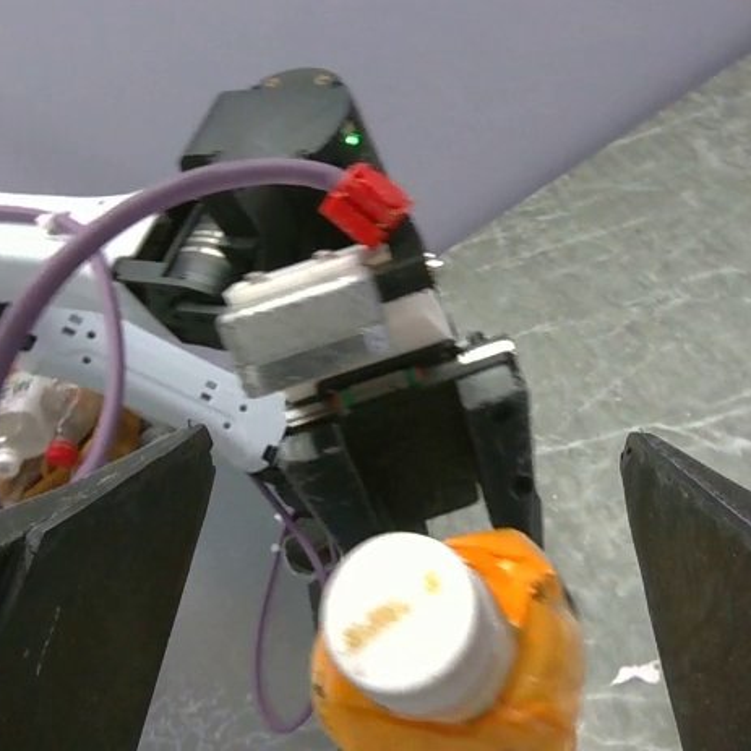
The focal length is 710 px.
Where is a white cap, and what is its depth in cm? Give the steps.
Pixel: (416, 633)
Opposite edges: (344, 558), (490, 704)
Apparent size = √((490 − 344)² + (704 − 558)²) = 206 px
Real size ≈ 3.9 cm
Depth = focal length × real size / apparent size = 710 × 3.9 / 206 = 13.4 cm
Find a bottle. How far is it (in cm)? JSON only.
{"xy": [450, 657], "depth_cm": 12.0}
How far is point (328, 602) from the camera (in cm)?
13.0
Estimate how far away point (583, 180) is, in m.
0.773
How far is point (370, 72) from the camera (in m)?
0.694
